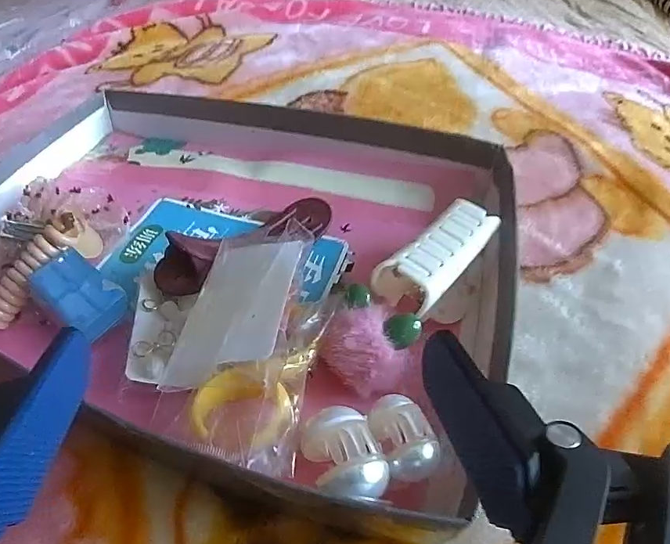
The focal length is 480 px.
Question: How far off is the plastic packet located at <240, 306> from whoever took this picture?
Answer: Its depth is about 180 mm.

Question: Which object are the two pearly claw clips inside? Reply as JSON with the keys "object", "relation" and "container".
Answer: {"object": "two pearly claw clips", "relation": "in", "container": "shallow open box"}

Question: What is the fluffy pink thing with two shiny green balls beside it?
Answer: A pink pom-pom

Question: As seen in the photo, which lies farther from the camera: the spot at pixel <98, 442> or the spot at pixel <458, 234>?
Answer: The spot at pixel <458, 234> is deeper.

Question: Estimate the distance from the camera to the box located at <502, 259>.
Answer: The depth is 222 mm.

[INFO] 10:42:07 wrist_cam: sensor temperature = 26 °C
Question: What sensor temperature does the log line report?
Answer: 26 °C

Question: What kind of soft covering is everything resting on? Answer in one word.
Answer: Blanket

